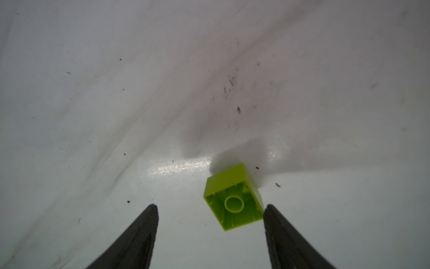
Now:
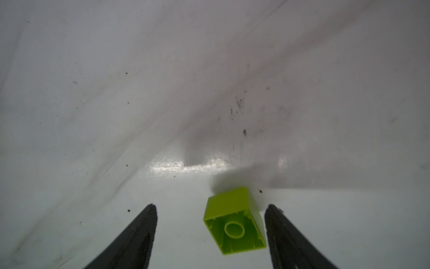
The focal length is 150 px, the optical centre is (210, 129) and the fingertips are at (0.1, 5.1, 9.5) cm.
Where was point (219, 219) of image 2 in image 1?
[219, 195]
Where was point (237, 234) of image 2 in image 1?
[237, 208]
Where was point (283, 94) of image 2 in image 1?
[272, 69]
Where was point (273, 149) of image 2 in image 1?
[267, 124]
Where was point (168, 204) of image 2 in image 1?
[168, 190]
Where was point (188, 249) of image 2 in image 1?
[190, 234]
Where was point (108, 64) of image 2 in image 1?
[101, 52]
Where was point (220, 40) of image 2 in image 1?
[210, 21]
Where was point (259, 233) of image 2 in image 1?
[258, 204]
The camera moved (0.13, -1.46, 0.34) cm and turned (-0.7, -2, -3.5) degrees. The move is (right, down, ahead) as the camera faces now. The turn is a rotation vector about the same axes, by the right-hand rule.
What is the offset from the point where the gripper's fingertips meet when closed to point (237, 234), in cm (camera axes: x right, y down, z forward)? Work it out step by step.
In image 1: (237, 208)
Lens distortion: small
Corrected for the turn = (237, 208) rotated by (0.7, 2, 3.5) degrees = (237, 208)
Shift in y = 208 − 234 = -26 px
Pixels from centre = 208 − 129 = 79 px
Depth = (focal length × move down − pixels from centre × move ahead) / shift = (150 × (-1.46) − 79 × 0.34) / (-26) = (-219 − 26.86) / (-26) = -245.86 / (-26) = 9.5 cm
Right of the camera ≈ 1.7 cm
Down from the camera ≈ 6.2 cm
Offset = (right, down, depth) − fingertips = (1.7, 6.2, 9.5) − (0.1, 5.1, 9.5) = (1.6, 1.1, 0.0) cm
Between the fingers? yes
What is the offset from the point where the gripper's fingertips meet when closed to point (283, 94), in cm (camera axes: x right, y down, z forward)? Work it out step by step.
In image 1: (272, 69)
Lens distortion: small
Corrected for the turn = (272, 69) rotated by (0.7, 2, 3.5) degrees = (282, 70)
Shift in y = 70 − 94 = -24 px
Pixels from centre = 70 − 129 = -59 px
Depth = (focal length × move down − pixels from centre × move ahead) / shift = (150 × (-1.46) − (-59) × 0.34) / (-24) = (-219 − (-20.06)) / (-24) = -198.94 / (-24) = 8.3 cm
Right of the camera = (x − centre x) × depth / focal length = (283 − 210) × 8.3 / 150 = 4.0 cm
Down from the camera = (y − centre y) × depth / focal length = (94 − 129) × 8.3 / 150 = -1.9 cm
Offset = (right, down, depth) − fingertips = (4.0, -1.9, 8.3) − (0.1, 5.1, 9.5) = (3.9, -7.0, -1.2) cm
Between the fingers? no
